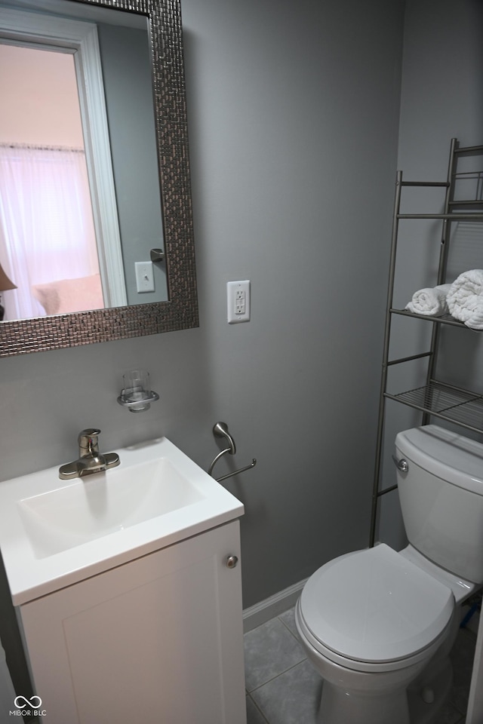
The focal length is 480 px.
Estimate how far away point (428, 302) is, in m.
1.477
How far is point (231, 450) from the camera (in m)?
1.500
